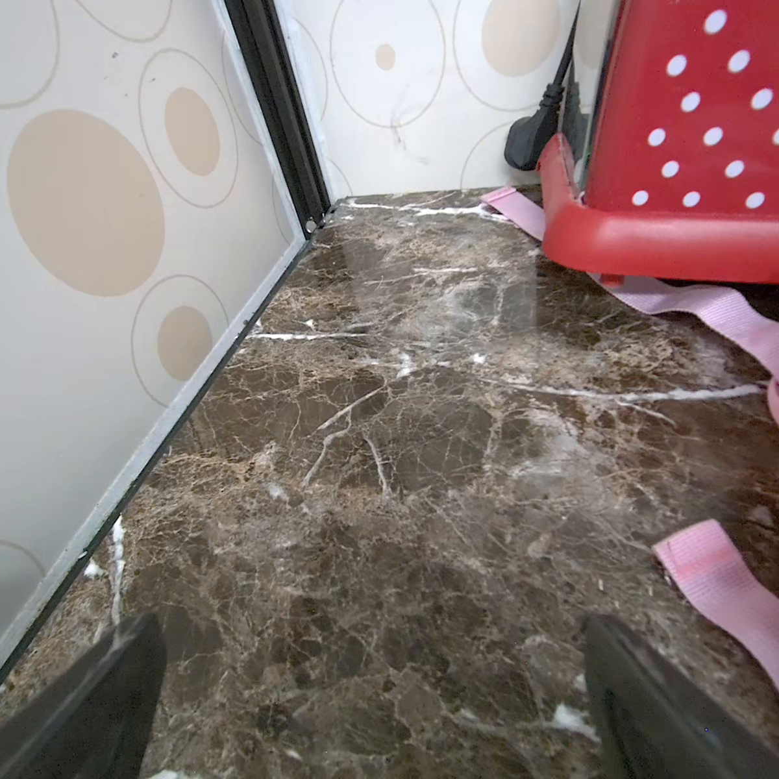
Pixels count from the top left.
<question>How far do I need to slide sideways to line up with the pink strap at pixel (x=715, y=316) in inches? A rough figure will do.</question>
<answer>6 inches to the right</answer>
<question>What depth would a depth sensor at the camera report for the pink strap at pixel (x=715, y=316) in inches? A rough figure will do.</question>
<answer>8 inches</answer>
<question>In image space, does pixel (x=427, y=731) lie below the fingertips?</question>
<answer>yes</answer>
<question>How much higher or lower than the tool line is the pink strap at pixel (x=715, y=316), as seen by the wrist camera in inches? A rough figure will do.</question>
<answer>1 inch up</answer>
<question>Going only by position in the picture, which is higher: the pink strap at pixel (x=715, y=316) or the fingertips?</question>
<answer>the pink strap at pixel (x=715, y=316)</answer>
